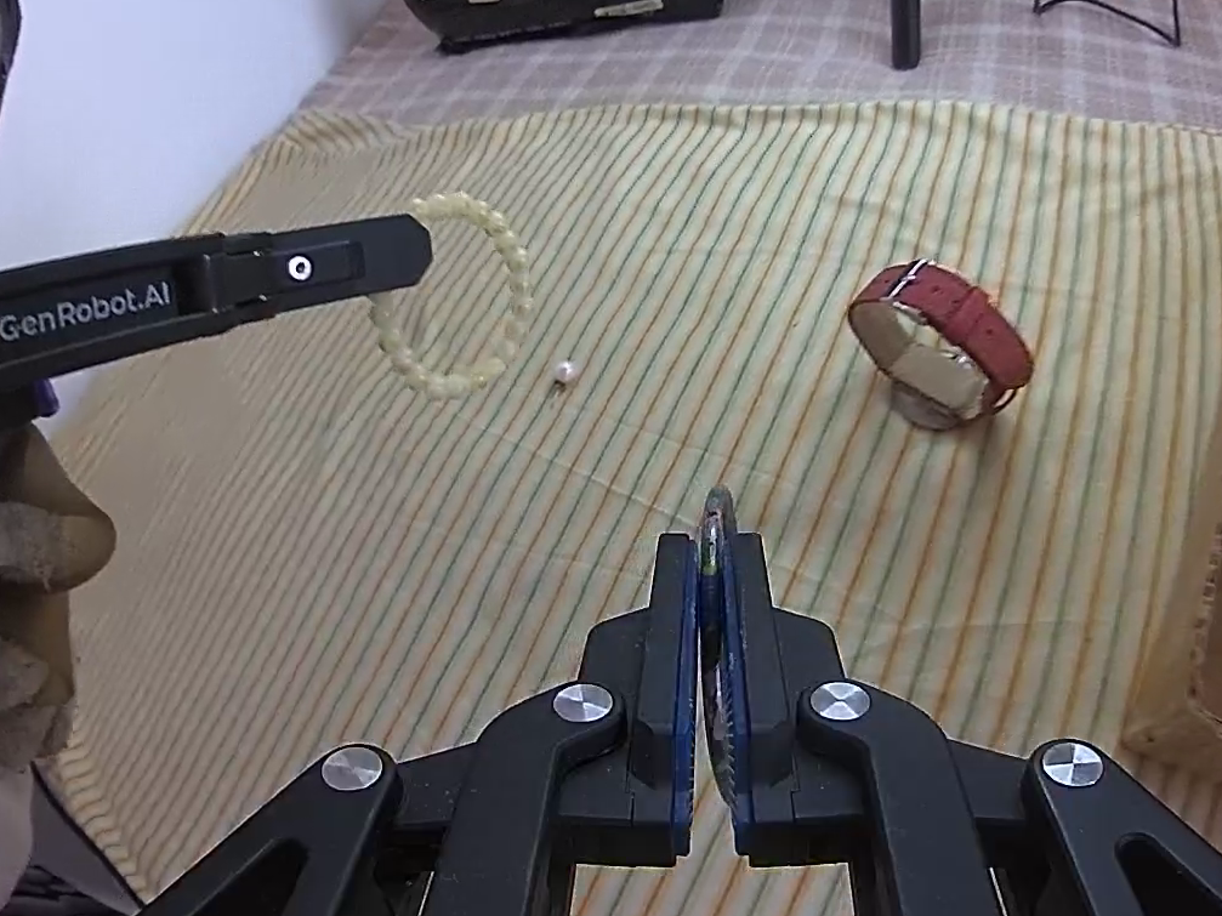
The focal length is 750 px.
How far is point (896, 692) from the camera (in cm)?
19.8
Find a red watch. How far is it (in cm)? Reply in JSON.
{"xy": [949, 380], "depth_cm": 24.7}
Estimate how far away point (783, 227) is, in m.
0.32
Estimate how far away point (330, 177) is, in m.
0.45
